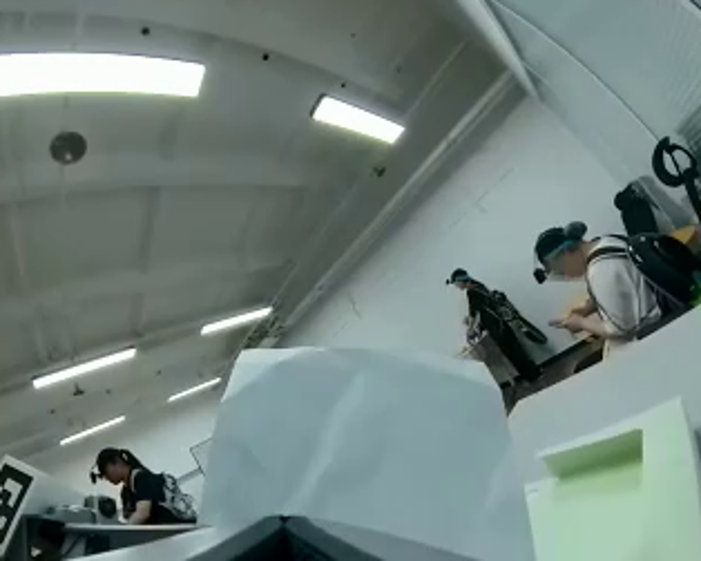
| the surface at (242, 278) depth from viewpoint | 535 cm |
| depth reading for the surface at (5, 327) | 272 cm |
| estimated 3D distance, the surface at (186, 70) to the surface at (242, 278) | 397 cm |
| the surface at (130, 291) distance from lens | 388 cm |
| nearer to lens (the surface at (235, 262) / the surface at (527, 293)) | The surface at (527, 293) |
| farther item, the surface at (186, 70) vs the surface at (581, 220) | The surface at (581, 220) |
